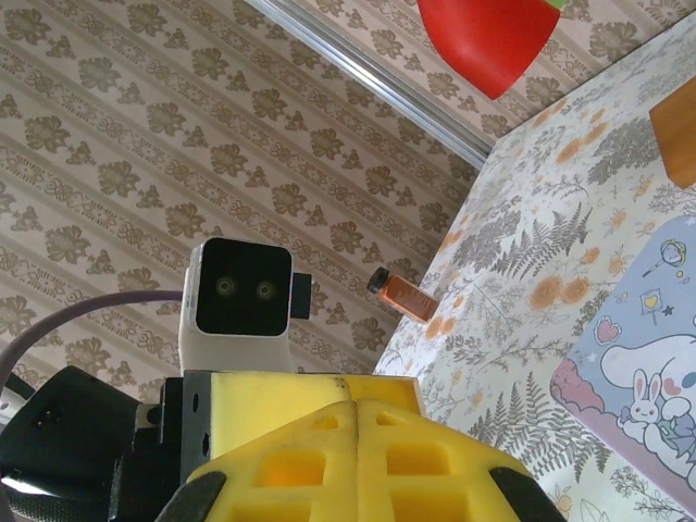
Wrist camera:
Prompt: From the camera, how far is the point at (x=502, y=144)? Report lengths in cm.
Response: Roughly 82.1 cm.

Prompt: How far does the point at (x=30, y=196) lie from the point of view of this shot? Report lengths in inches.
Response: Roughly 28.3 in.

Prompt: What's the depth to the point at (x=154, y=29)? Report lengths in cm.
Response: Roughly 80.3 cm.

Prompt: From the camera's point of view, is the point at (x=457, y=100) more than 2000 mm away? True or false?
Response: False.

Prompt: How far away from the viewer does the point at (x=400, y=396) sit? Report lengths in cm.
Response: Roughly 10.7 cm.

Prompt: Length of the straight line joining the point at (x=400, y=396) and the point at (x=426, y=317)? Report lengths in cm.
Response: Roughly 56.2 cm.

